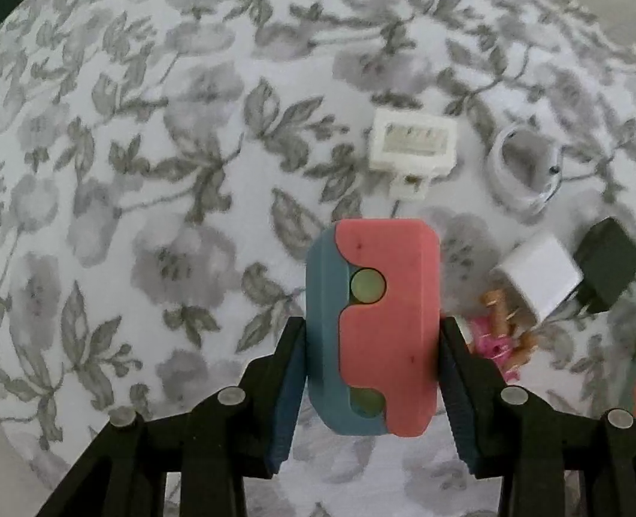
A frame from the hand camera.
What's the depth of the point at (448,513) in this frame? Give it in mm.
approx. 170 mm

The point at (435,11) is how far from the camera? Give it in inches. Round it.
approx. 10 in

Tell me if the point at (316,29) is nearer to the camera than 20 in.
yep

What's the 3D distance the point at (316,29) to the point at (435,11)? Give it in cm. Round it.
approx. 11 cm

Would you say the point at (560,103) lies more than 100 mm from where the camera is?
yep

